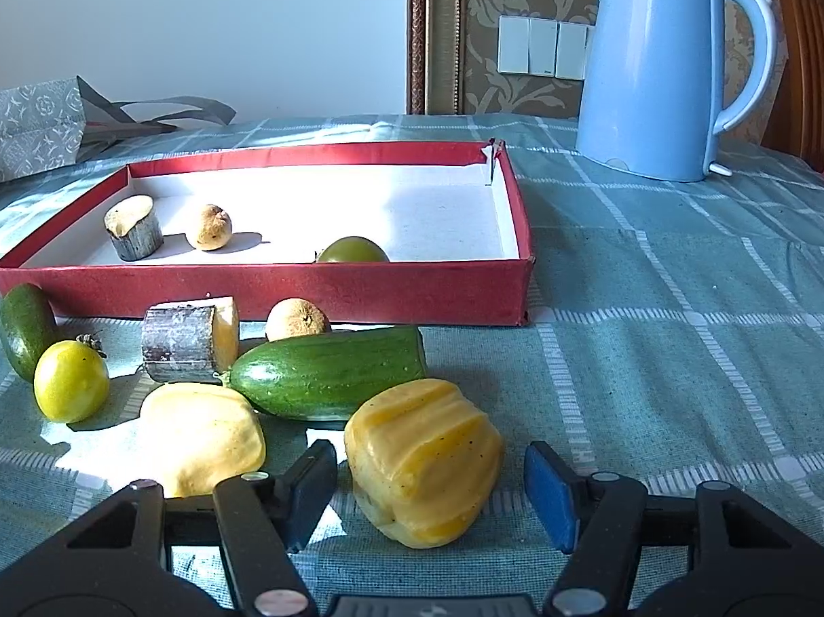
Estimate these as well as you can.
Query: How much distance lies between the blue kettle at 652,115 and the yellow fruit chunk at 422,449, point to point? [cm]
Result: Around 44.5 cm.
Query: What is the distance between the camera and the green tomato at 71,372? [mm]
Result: 165 mm or so.
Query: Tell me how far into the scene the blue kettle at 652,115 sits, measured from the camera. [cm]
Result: 42.9 cm.
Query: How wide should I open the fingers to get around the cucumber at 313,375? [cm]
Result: Roughly 3.1 cm.
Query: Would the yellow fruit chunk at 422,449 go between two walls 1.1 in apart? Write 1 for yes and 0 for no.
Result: 0
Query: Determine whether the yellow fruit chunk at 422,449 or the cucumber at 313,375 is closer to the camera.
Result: The yellow fruit chunk is closer to the camera.
